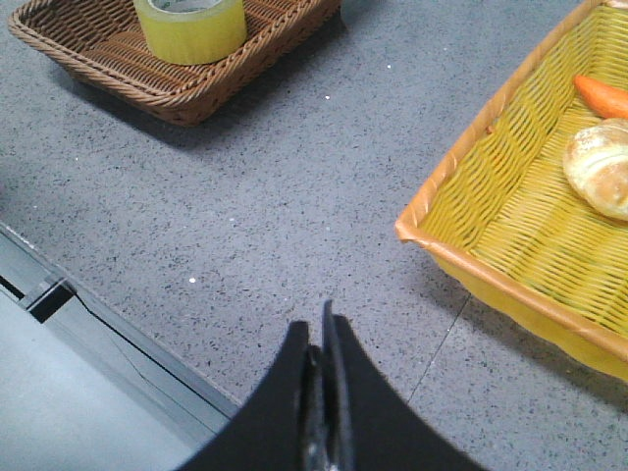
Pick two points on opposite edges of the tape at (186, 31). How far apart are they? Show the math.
Physical size ≈ 10.5 cm
Opposite edges: (143, 32), (246, 32)
Size in the image = 246 − 143 = 103 px
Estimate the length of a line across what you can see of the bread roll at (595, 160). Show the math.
Physical size ≈ 6.5 cm
Opposite edges: (595, 126), (595, 208)
Size in the image = 208 − 126 = 82 px
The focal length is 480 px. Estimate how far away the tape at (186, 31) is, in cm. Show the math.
Depth = focal length × physical size ÷ size in the image = 480 × 10.5 ÷ 103 = 48.9 cm
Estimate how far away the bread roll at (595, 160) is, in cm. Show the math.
Depth = focal length × physical size ÷ size in the image = 480 × 6.5 ÷ 82 = 38.0 cm
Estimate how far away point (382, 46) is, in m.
0.551
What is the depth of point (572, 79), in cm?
45.8
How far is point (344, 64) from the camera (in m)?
0.532
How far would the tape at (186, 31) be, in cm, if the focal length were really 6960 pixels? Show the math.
Depth = focal length × physical size ÷ size in the image = 6960 × 10.5 ÷ 103 = 709.5 cm
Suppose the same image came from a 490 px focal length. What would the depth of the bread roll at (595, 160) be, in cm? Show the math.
Depth = focal length × physical size ÷ size in the image = 490 × 6.5 ÷ 82 = 38.8 cm
